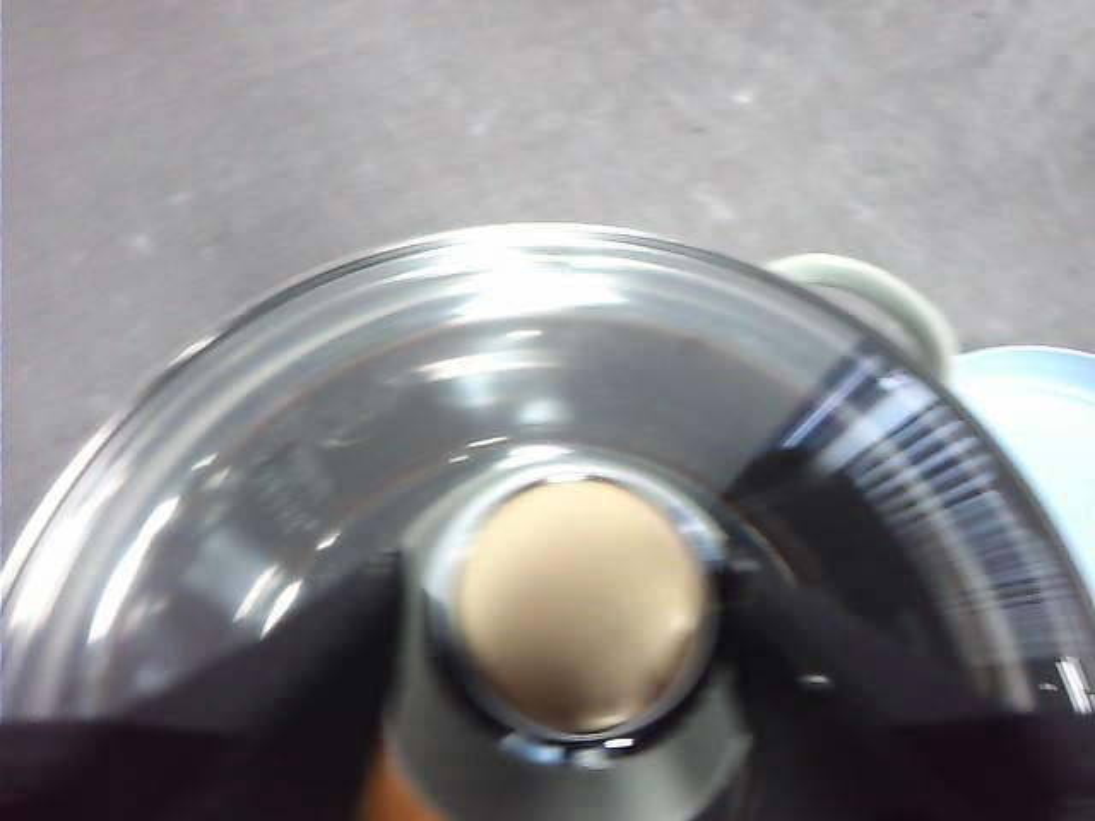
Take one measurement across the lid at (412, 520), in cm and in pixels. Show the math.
Physical span ≈ 24.1 cm
Edge pixels: (35, 517), (1046, 526)
Span in the image = sqrt((1046 - 35)^2 + (526 - 517)^2) = 1011 px
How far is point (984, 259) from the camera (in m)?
0.416
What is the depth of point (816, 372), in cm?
22.2
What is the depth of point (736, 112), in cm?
46.2
